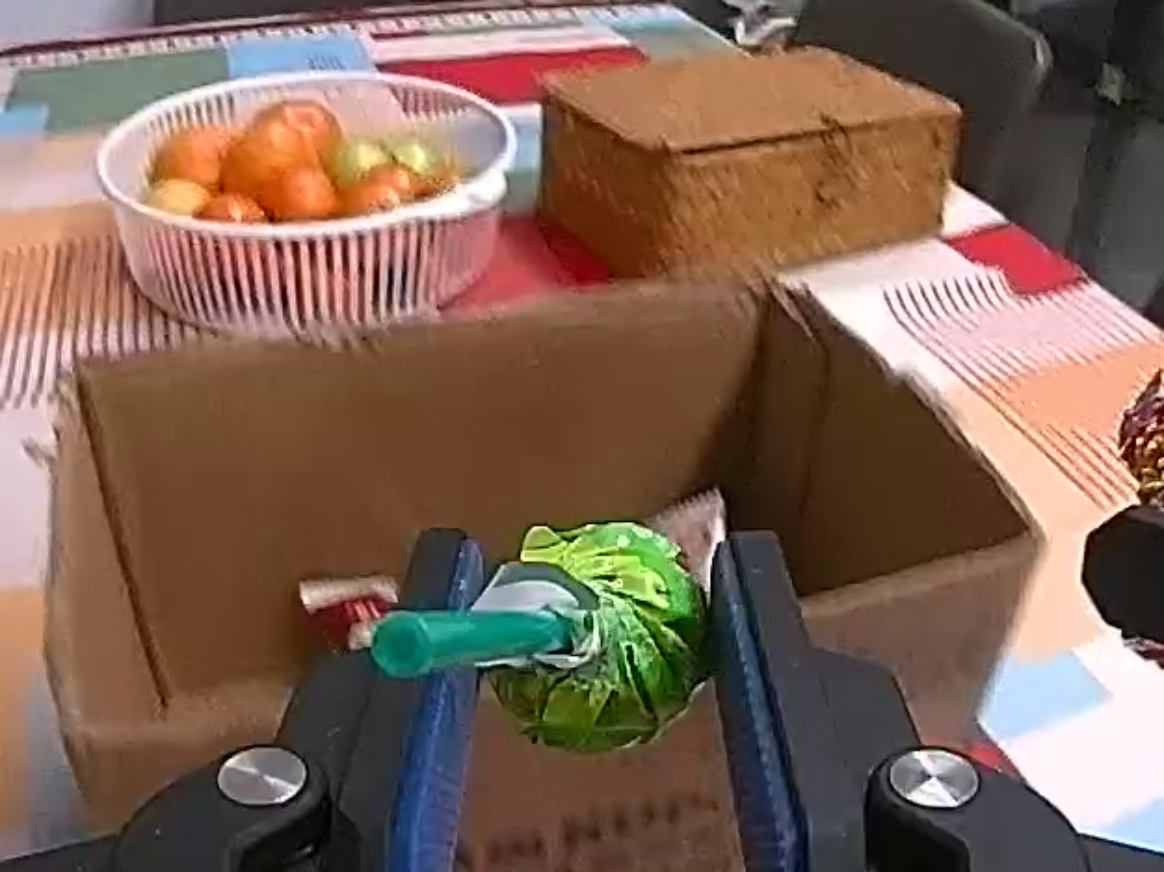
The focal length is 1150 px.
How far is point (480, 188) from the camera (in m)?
0.62
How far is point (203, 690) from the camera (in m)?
0.37
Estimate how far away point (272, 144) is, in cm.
67.2
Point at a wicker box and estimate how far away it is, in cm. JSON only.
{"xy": [757, 164], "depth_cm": 66.0}
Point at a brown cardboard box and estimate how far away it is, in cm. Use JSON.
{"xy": [220, 475], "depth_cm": 33.4}
